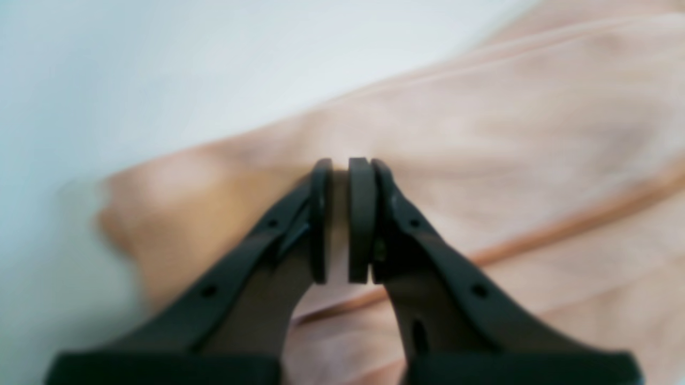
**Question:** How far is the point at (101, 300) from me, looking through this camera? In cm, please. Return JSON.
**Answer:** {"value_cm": 14.2}

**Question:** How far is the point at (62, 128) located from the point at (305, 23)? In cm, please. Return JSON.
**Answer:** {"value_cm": 13.7}

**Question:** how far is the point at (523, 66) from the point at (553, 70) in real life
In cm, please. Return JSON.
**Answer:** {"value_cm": 1.7}

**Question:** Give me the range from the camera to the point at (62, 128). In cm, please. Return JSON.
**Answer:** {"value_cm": 15.0}

